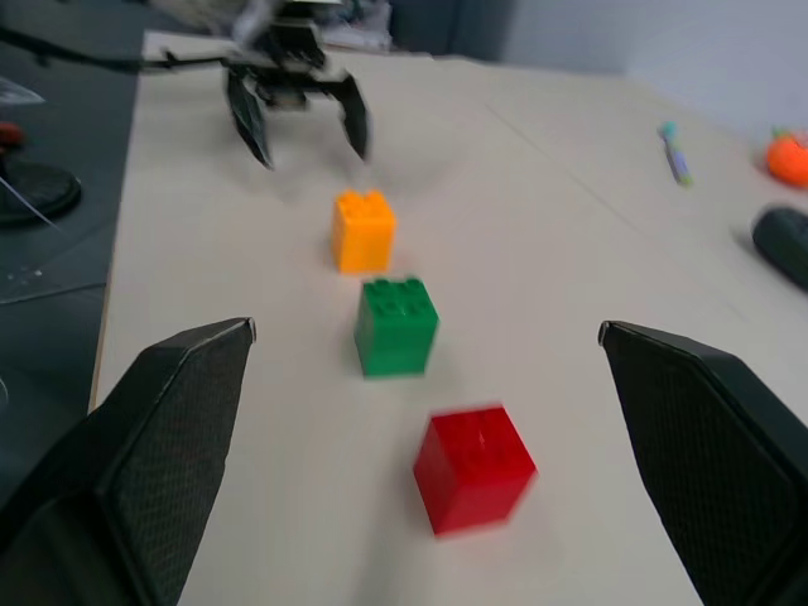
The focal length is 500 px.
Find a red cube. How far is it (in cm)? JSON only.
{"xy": [476, 466], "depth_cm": 16.8}
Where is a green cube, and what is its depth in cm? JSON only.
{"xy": [395, 326], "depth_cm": 22.0}
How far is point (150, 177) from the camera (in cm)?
34.1
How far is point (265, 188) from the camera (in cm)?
35.4
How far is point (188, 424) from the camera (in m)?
0.070
